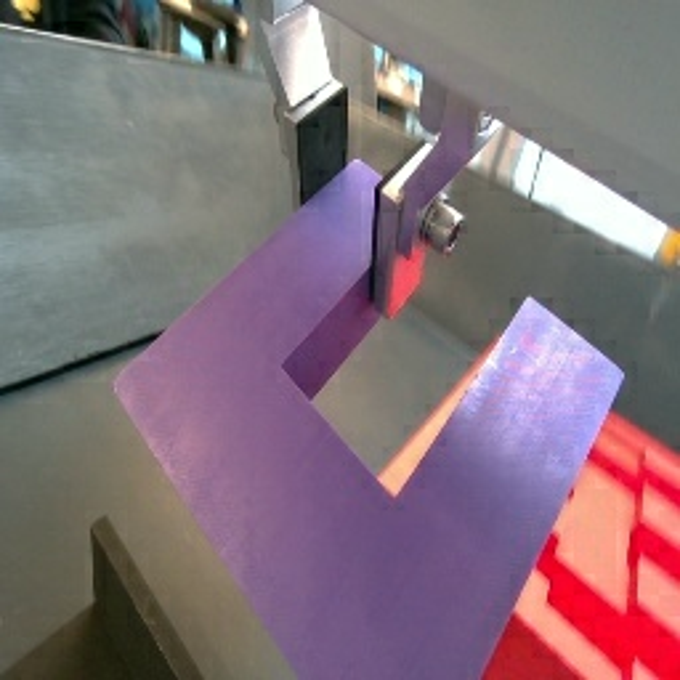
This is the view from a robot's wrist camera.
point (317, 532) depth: 0.090 m
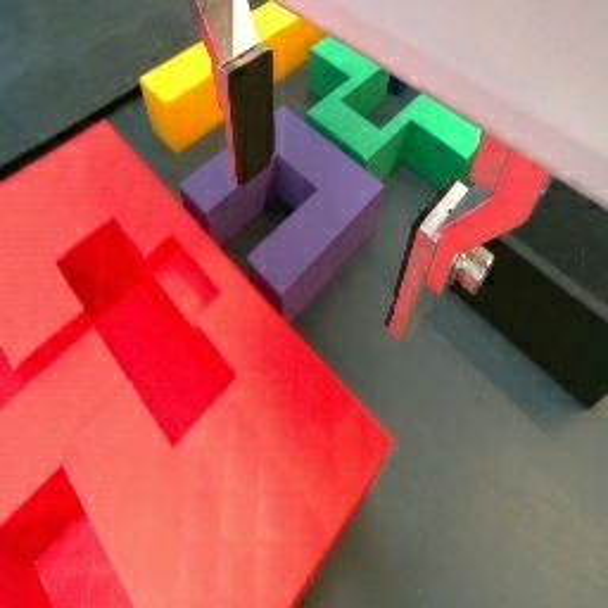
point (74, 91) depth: 0.312 m
